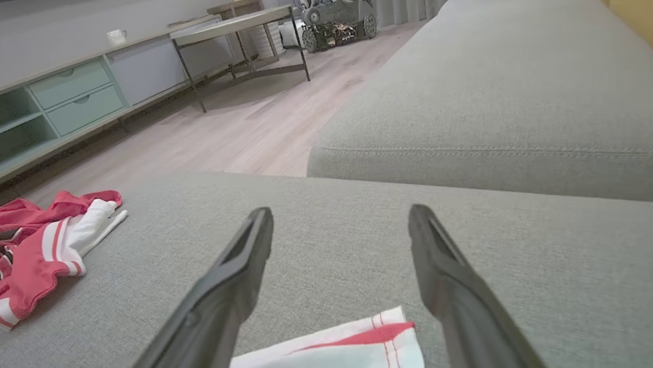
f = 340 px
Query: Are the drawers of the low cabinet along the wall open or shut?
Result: The drawers are shut.
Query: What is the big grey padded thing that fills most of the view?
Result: A sofa
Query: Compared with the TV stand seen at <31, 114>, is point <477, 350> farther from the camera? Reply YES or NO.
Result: NO.
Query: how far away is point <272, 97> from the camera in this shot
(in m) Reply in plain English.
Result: I'd say 2.16 m.
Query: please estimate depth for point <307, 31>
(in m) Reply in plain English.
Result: It's about 3.19 m away.
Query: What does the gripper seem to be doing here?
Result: It seems to be handling or tidying cloth items on the grey sofa.
